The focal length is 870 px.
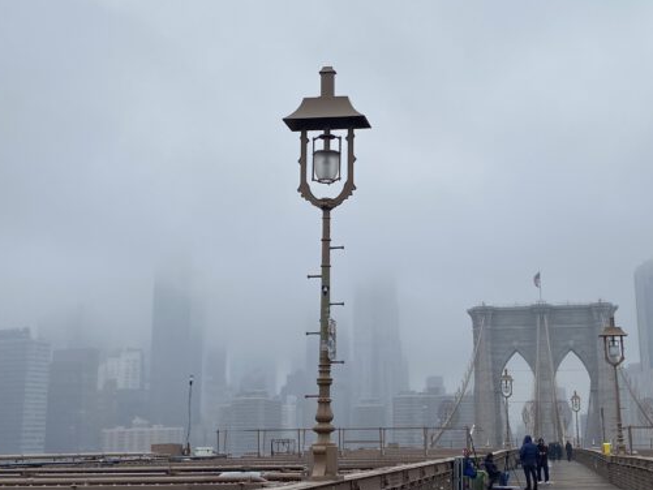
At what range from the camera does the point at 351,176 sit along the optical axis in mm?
10208

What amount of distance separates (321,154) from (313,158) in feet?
0.34

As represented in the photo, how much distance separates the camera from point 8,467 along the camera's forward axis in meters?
24.3

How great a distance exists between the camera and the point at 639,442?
194ft

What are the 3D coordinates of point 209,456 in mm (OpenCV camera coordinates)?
(-4934, 9052, 38249)

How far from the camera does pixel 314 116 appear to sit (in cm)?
1035

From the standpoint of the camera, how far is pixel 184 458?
33594 millimetres

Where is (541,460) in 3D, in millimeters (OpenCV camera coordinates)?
(6992, 6968, 27918)

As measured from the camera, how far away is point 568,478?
31.5 m

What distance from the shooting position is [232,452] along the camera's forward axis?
49.4 metres

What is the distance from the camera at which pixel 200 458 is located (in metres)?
36.5

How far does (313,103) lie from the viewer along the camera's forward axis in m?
10.7

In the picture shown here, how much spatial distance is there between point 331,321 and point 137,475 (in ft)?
15.0

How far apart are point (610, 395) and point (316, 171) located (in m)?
73.1

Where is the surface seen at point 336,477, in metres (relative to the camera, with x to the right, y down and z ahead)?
(0.13, 2.40, 9.11)
